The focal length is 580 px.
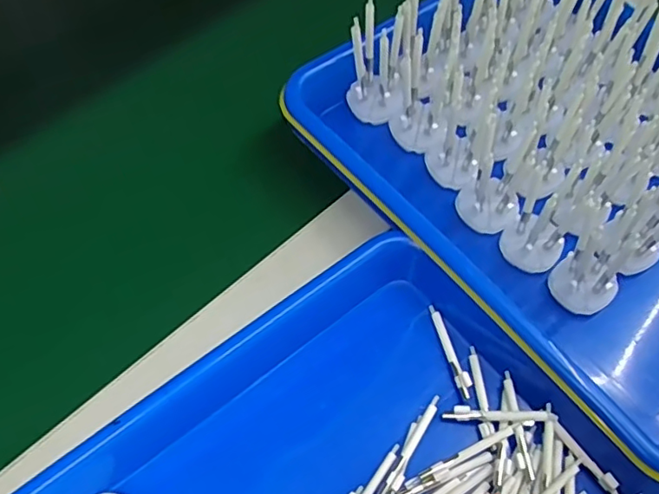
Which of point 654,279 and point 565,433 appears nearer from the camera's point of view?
point 565,433

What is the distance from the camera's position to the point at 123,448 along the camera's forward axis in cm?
30.2

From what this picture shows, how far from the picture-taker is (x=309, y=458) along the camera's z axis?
11.85 inches

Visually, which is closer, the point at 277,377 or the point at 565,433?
the point at 565,433

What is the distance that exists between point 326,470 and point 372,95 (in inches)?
9.41

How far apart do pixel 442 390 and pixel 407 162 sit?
0.158m

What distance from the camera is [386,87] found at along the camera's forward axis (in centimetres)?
39.1

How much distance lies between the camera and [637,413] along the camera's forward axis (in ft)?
0.932

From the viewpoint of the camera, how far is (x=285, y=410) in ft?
1.028

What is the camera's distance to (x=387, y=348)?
325 mm

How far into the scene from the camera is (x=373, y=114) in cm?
39.8

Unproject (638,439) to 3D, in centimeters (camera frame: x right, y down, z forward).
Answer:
(15.1, 9.3, 25.5)

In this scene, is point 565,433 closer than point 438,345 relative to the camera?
Yes

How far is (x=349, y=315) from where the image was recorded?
13.35 inches

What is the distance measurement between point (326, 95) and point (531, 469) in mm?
276

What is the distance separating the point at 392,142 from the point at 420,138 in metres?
0.021

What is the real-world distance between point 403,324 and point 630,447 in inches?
5.40

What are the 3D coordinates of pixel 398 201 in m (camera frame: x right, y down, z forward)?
(0.042, -0.024, 0.339)

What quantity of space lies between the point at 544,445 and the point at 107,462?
0.748 ft

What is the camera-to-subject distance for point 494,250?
1.125 feet

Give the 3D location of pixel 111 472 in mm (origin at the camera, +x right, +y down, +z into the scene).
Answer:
(-112, 118, 297)
